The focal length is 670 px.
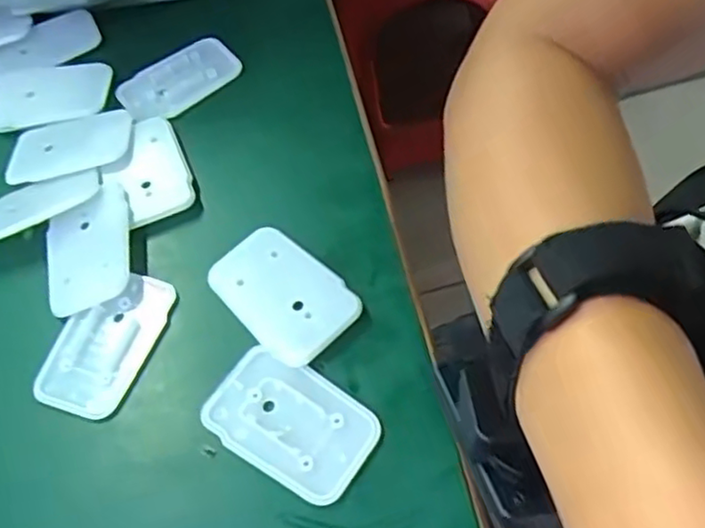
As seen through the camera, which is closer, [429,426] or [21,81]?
[429,426]

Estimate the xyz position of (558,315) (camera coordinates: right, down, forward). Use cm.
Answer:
(5.6, 1.4, 18.0)

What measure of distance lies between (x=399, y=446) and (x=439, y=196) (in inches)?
36.53

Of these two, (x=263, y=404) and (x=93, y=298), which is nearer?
(x=263, y=404)

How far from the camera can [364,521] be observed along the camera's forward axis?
9.91 inches

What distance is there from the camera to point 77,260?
1.051 feet

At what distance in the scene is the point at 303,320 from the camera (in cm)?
29.2

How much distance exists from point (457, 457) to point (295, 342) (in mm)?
83

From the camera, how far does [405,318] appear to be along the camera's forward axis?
29.5 centimetres

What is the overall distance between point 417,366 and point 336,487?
60 millimetres

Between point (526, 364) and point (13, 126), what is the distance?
0.327m

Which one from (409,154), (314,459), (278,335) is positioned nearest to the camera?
(314,459)

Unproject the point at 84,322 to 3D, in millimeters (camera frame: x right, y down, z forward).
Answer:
(-124, 27, 308)

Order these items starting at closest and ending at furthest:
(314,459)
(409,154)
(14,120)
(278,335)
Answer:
(314,459) → (278,335) → (14,120) → (409,154)

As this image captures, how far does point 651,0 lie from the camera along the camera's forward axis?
0.233 metres

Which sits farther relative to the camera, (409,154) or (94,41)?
(409,154)

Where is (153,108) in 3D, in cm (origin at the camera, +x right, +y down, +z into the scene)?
(-11.3, -8.8, 37.9)

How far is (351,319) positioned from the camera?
0.290m

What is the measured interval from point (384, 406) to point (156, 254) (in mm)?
141

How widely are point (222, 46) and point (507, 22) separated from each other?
196mm

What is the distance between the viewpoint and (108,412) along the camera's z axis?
0.938 feet

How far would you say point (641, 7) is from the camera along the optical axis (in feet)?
0.769

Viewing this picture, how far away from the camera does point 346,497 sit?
25.6cm
